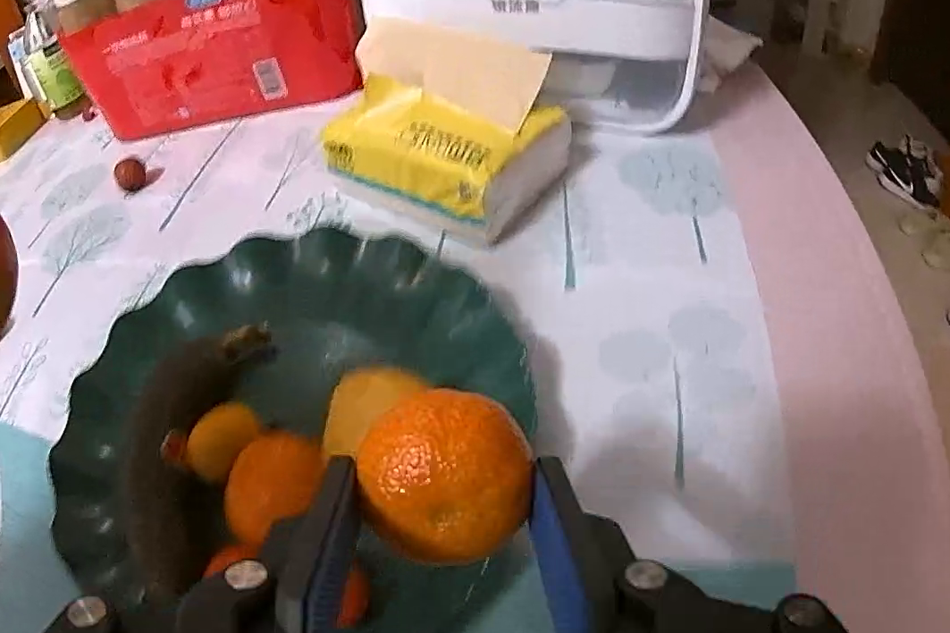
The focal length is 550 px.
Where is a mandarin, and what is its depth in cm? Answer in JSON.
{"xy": [445, 474], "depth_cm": 10.7}
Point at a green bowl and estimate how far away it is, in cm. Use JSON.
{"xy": [299, 286], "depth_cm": 29.6}
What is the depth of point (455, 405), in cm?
11.7
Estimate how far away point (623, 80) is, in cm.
36.6
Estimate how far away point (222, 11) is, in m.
0.373
